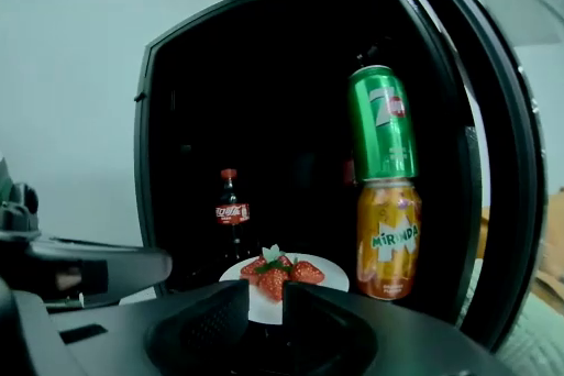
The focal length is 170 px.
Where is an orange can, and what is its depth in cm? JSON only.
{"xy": [389, 202], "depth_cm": 12.3}
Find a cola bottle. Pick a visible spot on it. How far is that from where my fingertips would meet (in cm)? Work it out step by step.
Where the fingertips would meet: pixel (256, 280), depth ≈ 10.7 cm
Cola bottle: pixel (238, 241), depth ≈ 27.8 cm
Ahead = object depth − fingertip depth = 27.8 − 10.7 = 17.1 cm
Right of the fingertips ≈ -4.2 cm
Down from the fingertips ≈ 1.3 cm
Straight-line distance = √(ahead² + right² + down²) = √(17.1² + (-4.2)² + 1.3²) = 17.7 cm
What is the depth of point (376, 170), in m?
0.132
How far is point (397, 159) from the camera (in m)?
0.117
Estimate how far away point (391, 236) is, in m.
0.121
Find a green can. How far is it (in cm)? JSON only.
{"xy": [382, 128], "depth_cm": 12.1}
